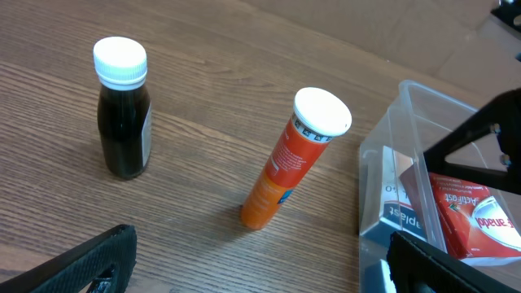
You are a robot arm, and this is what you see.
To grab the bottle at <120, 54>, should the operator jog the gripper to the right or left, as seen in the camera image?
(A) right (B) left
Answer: B
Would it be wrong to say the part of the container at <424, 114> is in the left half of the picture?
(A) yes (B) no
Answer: A
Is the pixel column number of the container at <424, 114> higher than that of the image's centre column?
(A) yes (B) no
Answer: A
